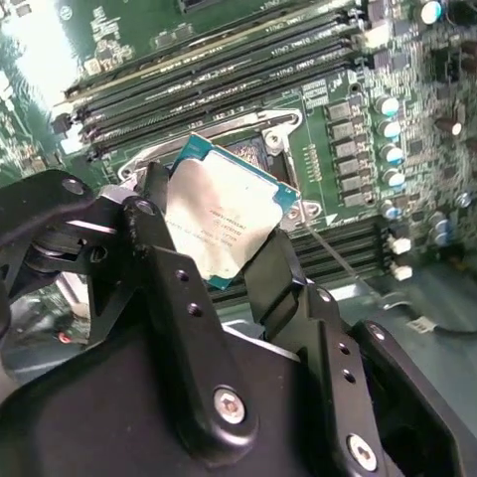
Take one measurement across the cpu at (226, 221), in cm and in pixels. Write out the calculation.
Physical span ~ 4.1 cm
Edge pixels: (168, 188), (263, 242)
Apparent span = sqrt((263 - 168)**2 + (242 - 188)**2) = 109 px
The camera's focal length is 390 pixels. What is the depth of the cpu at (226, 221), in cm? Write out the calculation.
Distance from the camera = focal length * physical span / apparent span = 390 * 4.1 / 109 = 14.7 cm
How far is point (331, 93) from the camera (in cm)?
19.6
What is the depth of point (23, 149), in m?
0.217
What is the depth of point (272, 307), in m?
0.131
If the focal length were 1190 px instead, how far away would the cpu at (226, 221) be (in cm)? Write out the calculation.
Distance from the camera = focal length * physical span / apparent span = 1190 * 4.1 / 109 = 44.8 cm
